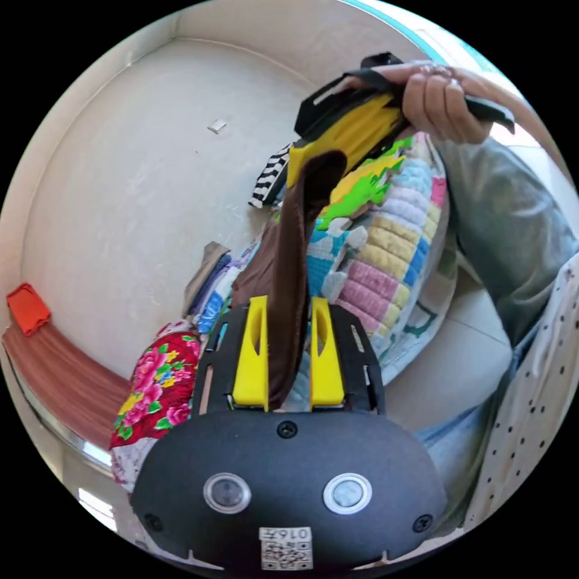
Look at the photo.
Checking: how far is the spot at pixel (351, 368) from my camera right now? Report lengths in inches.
3 inches
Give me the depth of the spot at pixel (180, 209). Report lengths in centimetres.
104 centimetres
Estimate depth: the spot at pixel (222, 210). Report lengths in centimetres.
119 centimetres
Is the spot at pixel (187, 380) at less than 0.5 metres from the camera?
no
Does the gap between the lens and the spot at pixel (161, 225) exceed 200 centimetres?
no
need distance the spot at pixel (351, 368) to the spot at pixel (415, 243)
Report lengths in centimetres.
31 centimetres
